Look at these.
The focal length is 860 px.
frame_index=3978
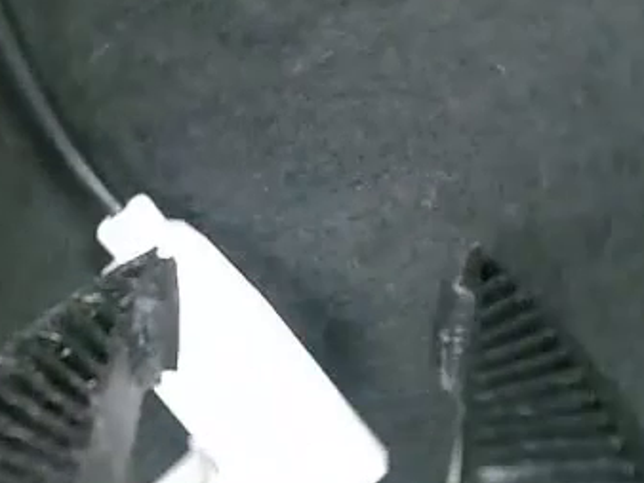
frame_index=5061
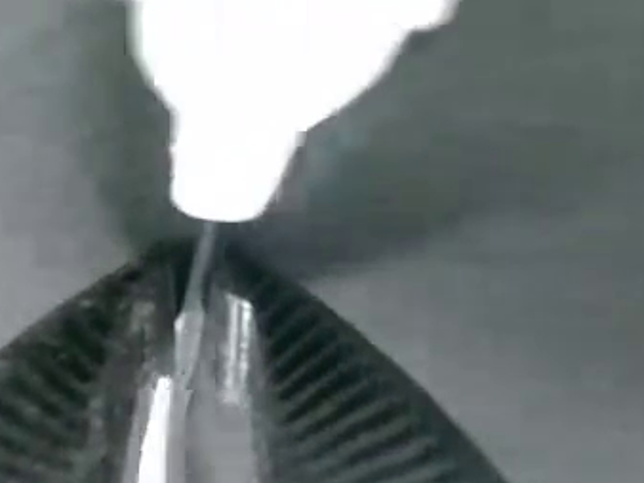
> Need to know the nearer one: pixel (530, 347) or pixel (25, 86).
Depth-wise, of pixel (530, 347) and pixel (25, 86), the nearer is pixel (25, 86).
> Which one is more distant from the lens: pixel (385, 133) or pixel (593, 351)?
From the camera's viewpoint, the farther of pixel (385, 133) and pixel (593, 351) is pixel (593, 351).
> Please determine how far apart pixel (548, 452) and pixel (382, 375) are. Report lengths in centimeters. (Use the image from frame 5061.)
From pixel (548, 452) to pixel (382, 375) it is 6 cm.
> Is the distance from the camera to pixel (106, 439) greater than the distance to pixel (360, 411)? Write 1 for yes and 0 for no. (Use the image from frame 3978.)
0
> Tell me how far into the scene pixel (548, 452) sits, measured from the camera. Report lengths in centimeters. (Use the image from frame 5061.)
The distance from the camera to pixel (548, 452) comes out to 15 cm.
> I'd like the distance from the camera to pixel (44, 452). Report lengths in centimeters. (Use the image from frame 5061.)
In camera coordinates, pixel (44, 452) has a depth of 9 cm.
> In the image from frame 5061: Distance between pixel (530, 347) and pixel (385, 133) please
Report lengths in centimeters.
A string stretched from pixel (530, 347) to pixel (385, 133) would measure 5 cm.
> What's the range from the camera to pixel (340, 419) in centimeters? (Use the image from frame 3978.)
The distance between the lens and pixel (340, 419) is 15 cm.
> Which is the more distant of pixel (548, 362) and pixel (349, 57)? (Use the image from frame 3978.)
From the camera's viewpoint, the farther of pixel (548, 362) and pixel (349, 57) is pixel (349, 57).
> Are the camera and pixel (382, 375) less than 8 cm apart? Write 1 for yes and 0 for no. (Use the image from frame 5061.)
0
